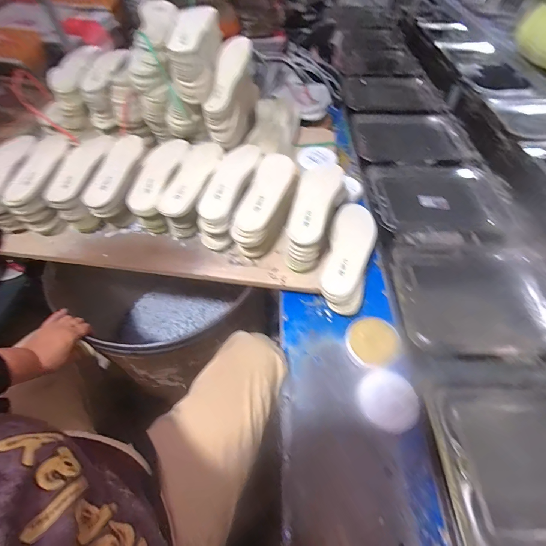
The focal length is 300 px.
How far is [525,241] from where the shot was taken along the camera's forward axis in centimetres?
72.8

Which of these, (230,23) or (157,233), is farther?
(230,23)

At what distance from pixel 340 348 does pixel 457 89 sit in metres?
1.081

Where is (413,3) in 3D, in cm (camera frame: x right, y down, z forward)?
(75.0, -144.1, 160.4)

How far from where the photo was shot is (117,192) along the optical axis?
2.093ft

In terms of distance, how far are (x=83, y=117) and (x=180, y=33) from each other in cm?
35.1

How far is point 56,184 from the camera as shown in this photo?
2.164 feet

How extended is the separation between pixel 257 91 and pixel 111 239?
2.123 ft

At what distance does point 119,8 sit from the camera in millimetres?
955

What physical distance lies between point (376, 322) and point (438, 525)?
322mm

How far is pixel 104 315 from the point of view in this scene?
4.015 ft

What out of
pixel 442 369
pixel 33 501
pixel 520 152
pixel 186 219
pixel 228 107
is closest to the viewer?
pixel 33 501

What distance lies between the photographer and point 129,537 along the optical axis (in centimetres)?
23.3

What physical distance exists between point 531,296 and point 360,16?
1.690 meters

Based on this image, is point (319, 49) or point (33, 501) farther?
point (319, 49)

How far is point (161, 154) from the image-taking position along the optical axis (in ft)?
2.371

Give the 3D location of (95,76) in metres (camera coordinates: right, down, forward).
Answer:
(-0.433, -0.480, 0.731)

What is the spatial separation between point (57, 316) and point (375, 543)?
26.76 inches

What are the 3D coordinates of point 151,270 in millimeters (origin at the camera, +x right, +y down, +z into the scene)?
(-275, -5, 678)

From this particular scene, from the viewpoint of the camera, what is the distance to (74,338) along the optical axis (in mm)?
565

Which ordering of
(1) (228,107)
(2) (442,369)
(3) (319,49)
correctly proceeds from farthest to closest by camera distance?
(3) (319,49), (1) (228,107), (2) (442,369)

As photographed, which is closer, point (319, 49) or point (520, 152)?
point (520, 152)

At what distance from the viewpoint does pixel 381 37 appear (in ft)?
4.968
